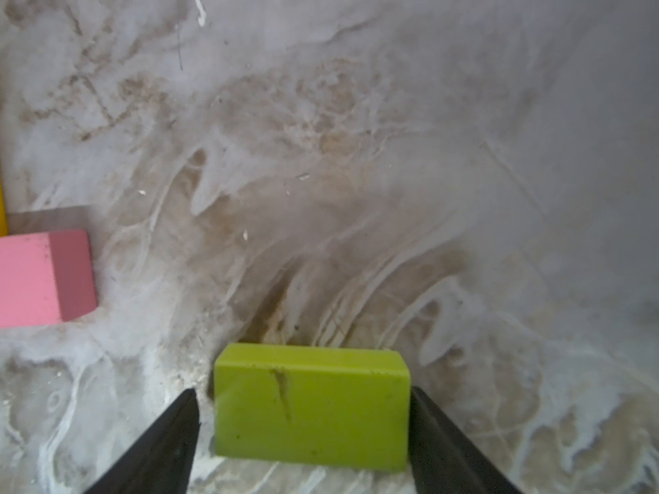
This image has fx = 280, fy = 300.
- Checking: how far is the spot at pixel [619, 280] from my camera right now?
- ~9.9 cm.
- Please tell me the depth of the spot at pixel [309, 106] as seen from the camera.
- ~9.3 cm.
- How far does the spot at pixel [143, 206] lie from the point of view of this shot?
- ~9.4 cm.
- Report the point-to-point distance between the spot at pixel [143, 206] and the spot at pixel [609, 133].
- ~15.5 cm.
- Where along the depth axis is the spot at pixel [377, 330], counting from the camera?
- ~9.9 cm.
